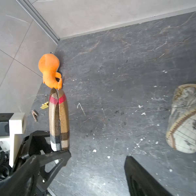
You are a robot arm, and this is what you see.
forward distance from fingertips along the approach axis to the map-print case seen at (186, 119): 148 millimeters
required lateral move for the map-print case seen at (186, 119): right
